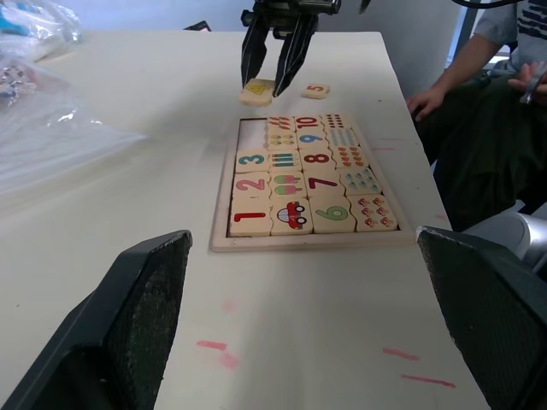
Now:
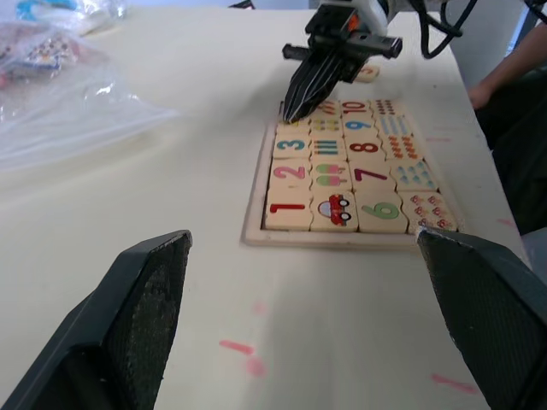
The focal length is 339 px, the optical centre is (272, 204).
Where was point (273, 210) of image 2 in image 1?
[236, 219]
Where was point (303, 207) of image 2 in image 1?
[264, 214]
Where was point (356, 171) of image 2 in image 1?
[310, 180]
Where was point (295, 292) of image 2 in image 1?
[260, 290]
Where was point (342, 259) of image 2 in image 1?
[301, 258]
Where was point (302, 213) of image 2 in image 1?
[263, 220]
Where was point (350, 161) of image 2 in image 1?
[305, 171]
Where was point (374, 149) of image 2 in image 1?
[326, 159]
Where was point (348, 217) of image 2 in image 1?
[304, 221]
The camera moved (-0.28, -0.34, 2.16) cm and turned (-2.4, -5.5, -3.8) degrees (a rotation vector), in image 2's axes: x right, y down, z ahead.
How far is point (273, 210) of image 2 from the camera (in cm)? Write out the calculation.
In image 1: (236, 219)
Lens distortion: small
Without the rotation = (236, 219) rotated by (2.4, 5.5, 3.8) degrees = (268, 203)
Parallax in y = 203 − 210 = -7 px, too small to triangulate
Estimated depth ≈ 20.6 cm
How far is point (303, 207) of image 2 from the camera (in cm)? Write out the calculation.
In image 1: (264, 214)
Lens distortion: small
Without the rotation = (264, 214) rotated by (2.4, 5.5, 3.8) degrees = (296, 200)
Parallax in x = 296 − 303 = -7 px, too small to triangulate
Estimated depth ≈ 20.8 cm
